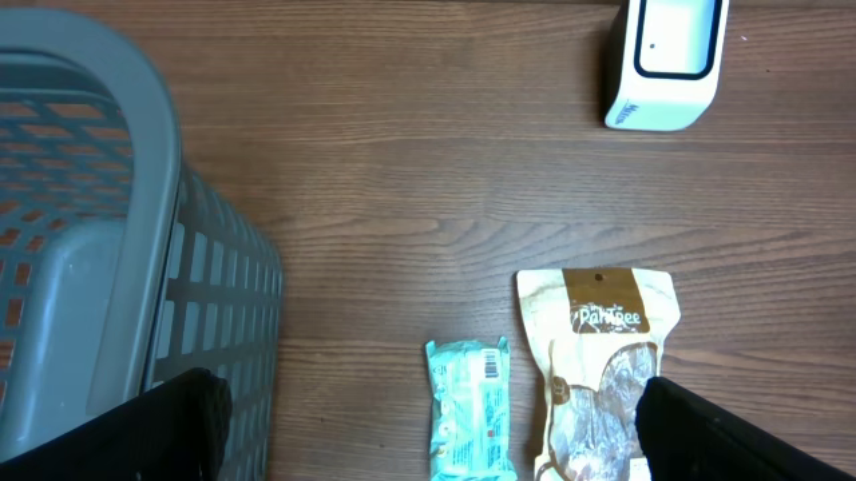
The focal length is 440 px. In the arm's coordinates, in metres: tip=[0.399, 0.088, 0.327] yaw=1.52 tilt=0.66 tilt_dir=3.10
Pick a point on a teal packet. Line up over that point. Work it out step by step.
Teal packet: pixel (468, 365)
Spot straight below the gripper: (429, 346)
Offset right in the image ≈ 0.036 m
Offset up in the image ≈ -0.015 m
Image right, in the arm's axes = (cos(yaw), sin(yaw)) = (cos(1.52), sin(1.52)) = (0.051, 0.999)
Image up, in the arm's axes = (-sin(yaw), cos(yaw)) = (-0.999, 0.051)
Move = offset right × image right + offset up × image up = 0.036 × (0.051, 0.999) + (-0.015) × (-0.999, 0.051) = (0.017, 0.035) m
Target = tip + move = (0.399, 0.088) + (0.017, 0.035) = (0.416, 0.123) m
Length of the move = √(0.017² + 0.035²) = 0.039 m
Lined up before the move (within 0.02 m)? 0.039 ≥ 0.02, so no
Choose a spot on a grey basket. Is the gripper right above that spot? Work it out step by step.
Grey basket: pixel (141, 271)
Spot straight below the gripper: (429, 346)
Offset right in the image ≈ -0.101 m
Offset up in the image ≈ 0.034 m
Image right, in the arm's axes = (cos(yaw), sin(yaw)) = (cos(1.52), sin(1.52)) = (0.051, 0.999)
Image up, in the arm's axes = (-sin(yaw), cos(yaw)) = (-0.999, 0.051)
Move = offset right × image right + offset up × image up = -0.101 × (0.051, 0.999) + 0.034 × (-0.999, 0.051) = (-0.039, -0.099) m
Target = tip + move = (0.399, 0.088) + (-0.039, -0.099) = (0.360, -0.011) m
Length of the move = √((-0.039)² + (-0.099)²) = 0.106 m
Lined up (within 0.02 m)? 0.106 ≥ 0.02, so no
